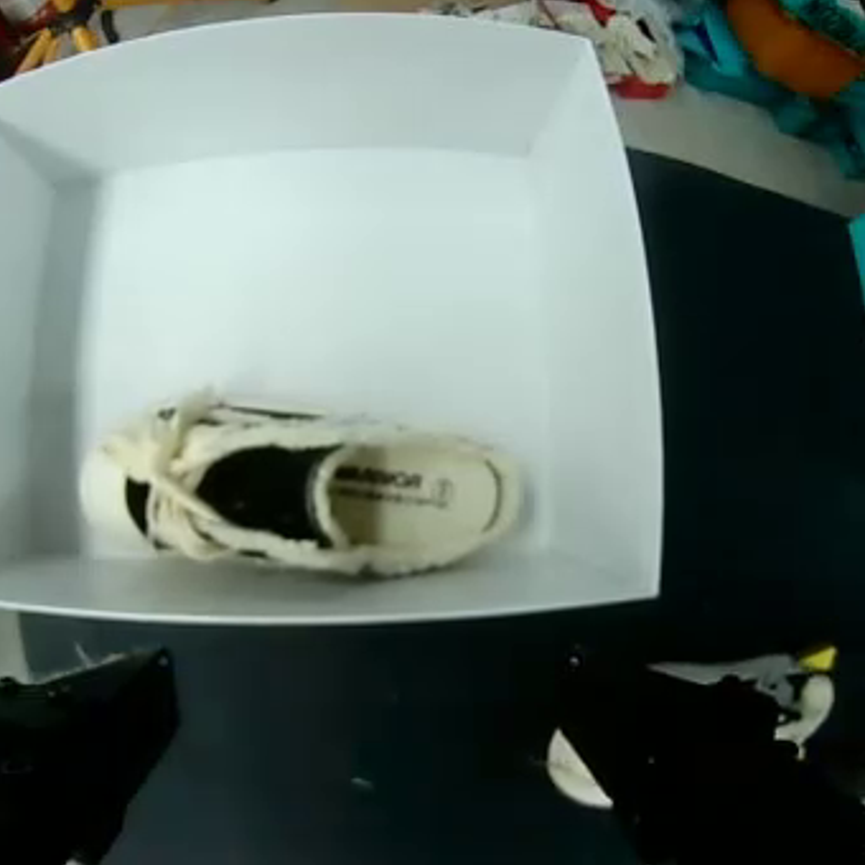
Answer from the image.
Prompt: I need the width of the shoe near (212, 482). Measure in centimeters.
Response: Approximately 7.6 cm.

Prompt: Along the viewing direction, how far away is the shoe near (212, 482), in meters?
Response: Approximately 0.283 m.

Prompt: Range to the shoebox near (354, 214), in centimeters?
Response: Approximately 34.1 cm.

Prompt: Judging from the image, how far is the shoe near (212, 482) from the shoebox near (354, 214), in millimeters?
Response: Approximately 206 mm.

